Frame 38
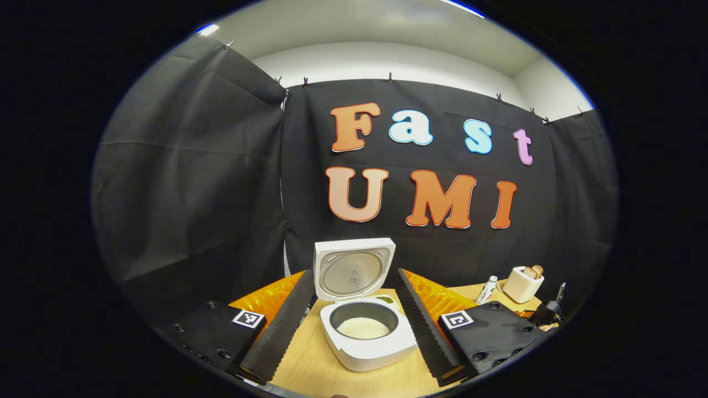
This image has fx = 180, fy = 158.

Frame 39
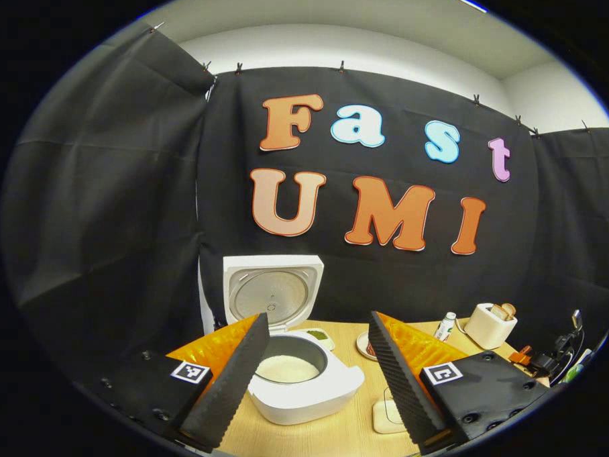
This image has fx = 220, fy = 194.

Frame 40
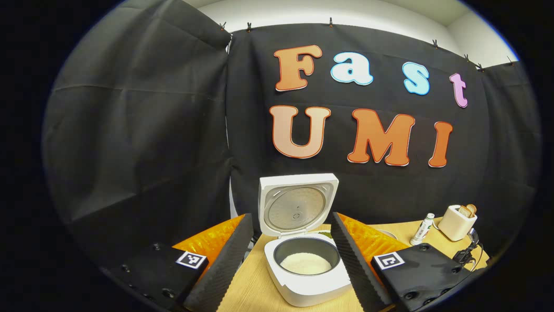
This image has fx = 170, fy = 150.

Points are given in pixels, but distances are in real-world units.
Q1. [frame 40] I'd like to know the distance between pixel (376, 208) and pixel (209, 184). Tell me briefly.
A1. That's roughly 95.2 centimetres.

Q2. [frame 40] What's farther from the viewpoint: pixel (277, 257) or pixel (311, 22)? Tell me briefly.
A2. Pixel (311, 22) sits farther back.

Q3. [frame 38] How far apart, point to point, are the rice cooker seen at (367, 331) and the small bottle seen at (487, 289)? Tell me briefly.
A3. It's about 53.0 centimetres.

